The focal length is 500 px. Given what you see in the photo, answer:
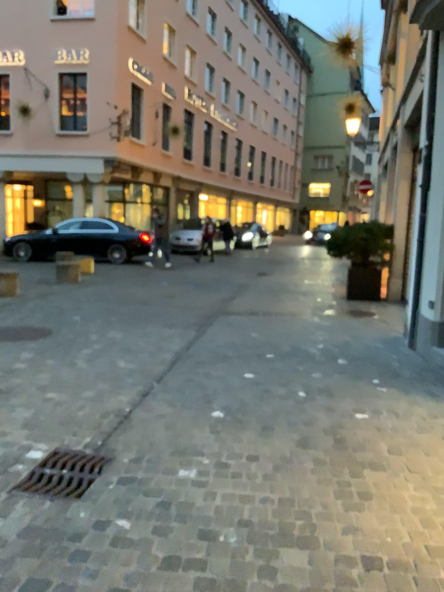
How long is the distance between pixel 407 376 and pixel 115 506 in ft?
9.50

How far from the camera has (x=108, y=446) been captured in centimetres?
298

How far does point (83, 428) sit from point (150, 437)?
1.54 ft

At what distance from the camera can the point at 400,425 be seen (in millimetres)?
3303

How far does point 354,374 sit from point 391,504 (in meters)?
2.03

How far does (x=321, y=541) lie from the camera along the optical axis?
208cm

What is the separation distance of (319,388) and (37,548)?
2505 millimetres

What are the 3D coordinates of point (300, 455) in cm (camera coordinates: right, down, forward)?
(46, 95, 287)

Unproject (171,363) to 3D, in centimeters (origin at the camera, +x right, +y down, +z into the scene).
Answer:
(-47, 69, 470)

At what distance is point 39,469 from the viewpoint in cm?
270

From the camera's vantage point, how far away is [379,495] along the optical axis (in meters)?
2.45

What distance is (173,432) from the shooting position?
317 centimetres

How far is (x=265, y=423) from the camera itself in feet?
10.9

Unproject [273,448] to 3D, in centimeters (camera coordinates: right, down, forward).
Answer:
(31, 94, 295)

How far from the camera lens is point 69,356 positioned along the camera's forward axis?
4711 mm

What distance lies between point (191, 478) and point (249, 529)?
520 mm

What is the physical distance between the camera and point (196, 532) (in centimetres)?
214
